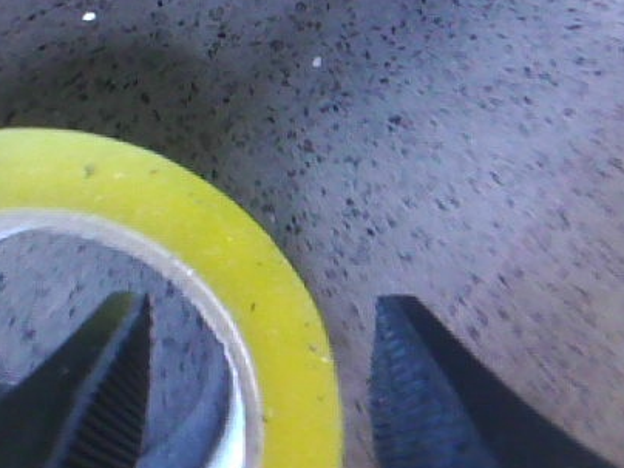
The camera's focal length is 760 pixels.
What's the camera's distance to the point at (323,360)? ~12 centimetres
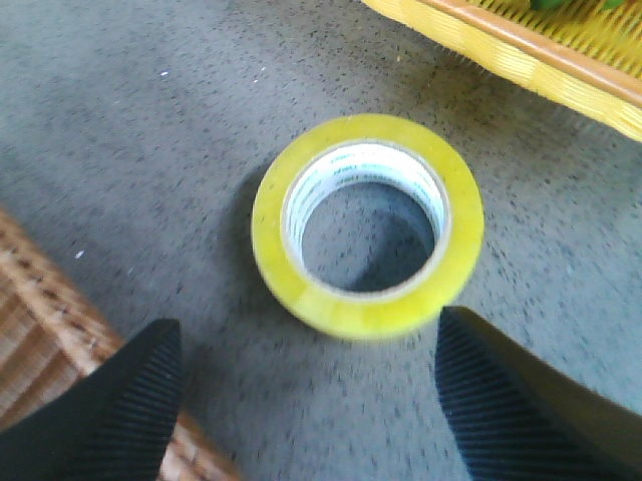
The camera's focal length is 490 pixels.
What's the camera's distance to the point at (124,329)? ~28 centimetres
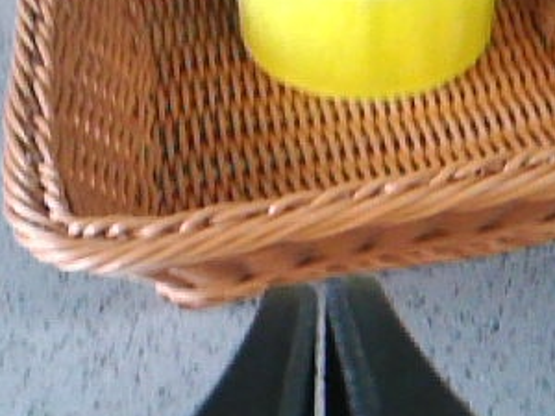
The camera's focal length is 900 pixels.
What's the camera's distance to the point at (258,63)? ~37 centimetres
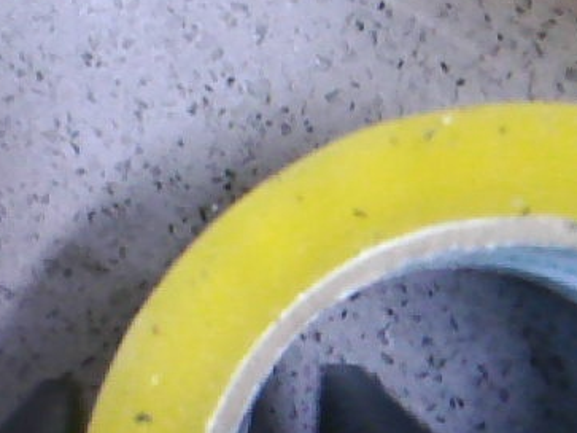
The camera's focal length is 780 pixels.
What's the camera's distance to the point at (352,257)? ~10 centimetres
